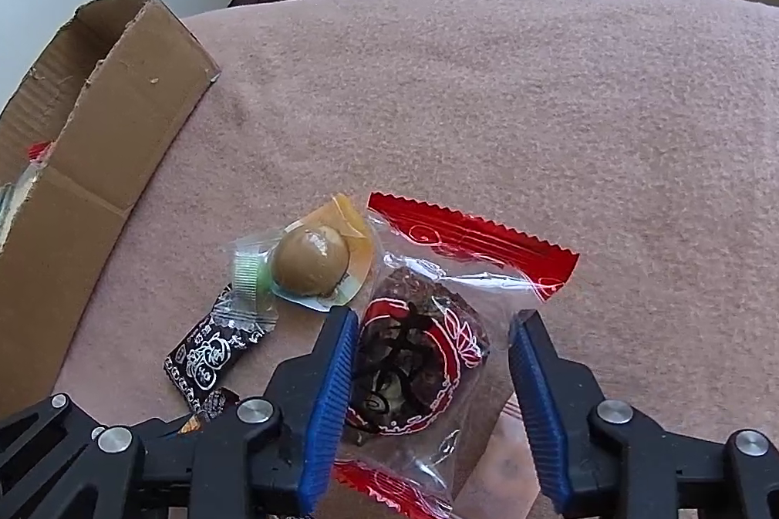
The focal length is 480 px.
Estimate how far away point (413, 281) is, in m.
0.107
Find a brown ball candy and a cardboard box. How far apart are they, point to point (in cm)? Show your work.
Brown ball candy: pixel (311, 258), depth ≈ 15.6 cm
Cardboard box: pixel (118, 81), depth ≈ 18.8 cm
Gap in the image plane ≈ 13.3 cm
Depth gap = 18.8 − 15.6 = 3.2 cm
Distance = √(gap in the image plane² + depth gap²) = √(13.3² + 3.2²) = 13.7 cm
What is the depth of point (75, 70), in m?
0.287
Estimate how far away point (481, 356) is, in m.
0.108
